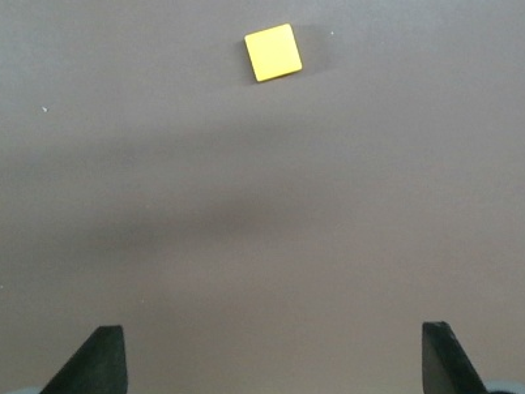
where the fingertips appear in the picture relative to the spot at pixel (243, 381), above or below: above
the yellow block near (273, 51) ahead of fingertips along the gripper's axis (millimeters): 399
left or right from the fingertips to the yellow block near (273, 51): left
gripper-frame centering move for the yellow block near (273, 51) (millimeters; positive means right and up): [-22, 119]
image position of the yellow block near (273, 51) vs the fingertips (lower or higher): higher
